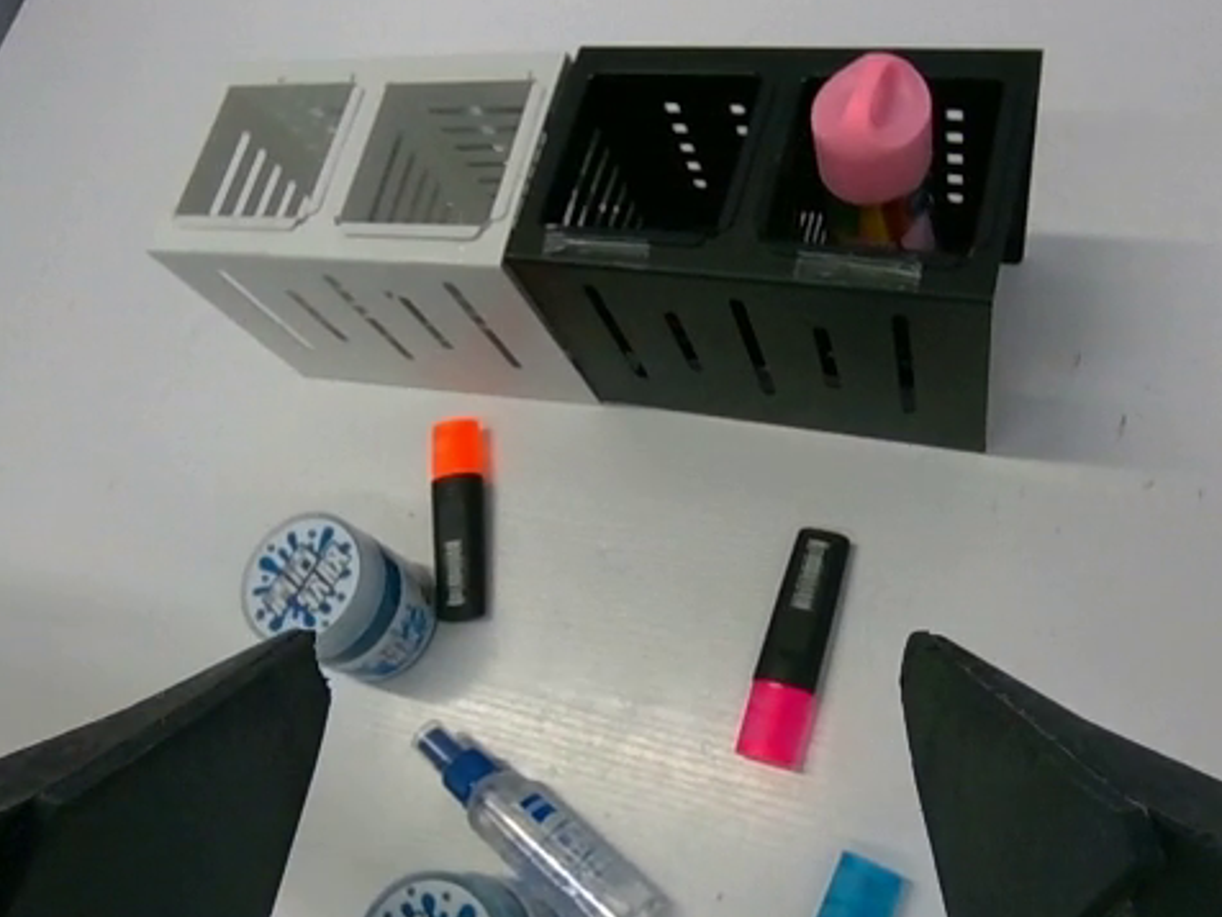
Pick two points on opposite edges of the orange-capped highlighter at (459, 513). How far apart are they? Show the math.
Real size ≈ 10.4 cm
Edge pixels: (459, 419), (459, 620)
Apparent size = 620 − 419 = 201 px
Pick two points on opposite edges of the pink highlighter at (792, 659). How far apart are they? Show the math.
Real size ≈ 10.2 cm
Edge pixels: (767, 761), (824, 531)
Apparent size = √((824 − 767)² + (761 − 531)²) = 237 px
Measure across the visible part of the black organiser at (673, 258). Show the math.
Real size ≈ 15.7 cm
Edge pixels: (743, 416), (791, 50)
Apparent size = √((791 − 743)² + (416 − 50)²) = 369 px
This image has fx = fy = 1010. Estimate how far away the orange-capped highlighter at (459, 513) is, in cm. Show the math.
Depth = focal length × real size / apparent size = 1010 × 10.4 / 201 = 52.3 cm
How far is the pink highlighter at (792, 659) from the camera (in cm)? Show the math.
Depth = focal length × real size / apparent size = 1010 × 10.2 / 237 = 43.5 cm
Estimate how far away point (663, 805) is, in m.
0.44
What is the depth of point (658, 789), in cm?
44.0
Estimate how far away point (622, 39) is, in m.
0.60
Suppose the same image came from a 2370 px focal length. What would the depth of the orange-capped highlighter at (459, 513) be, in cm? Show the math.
Depth = focal length × real size / apparent size = 2370 × 10.4 / 201 = 122.6 cm
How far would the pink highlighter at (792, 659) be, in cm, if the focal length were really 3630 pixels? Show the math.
Depth = focal length × real size / apparent size = 3630 × 10.2 / 237 = 156.2 cm
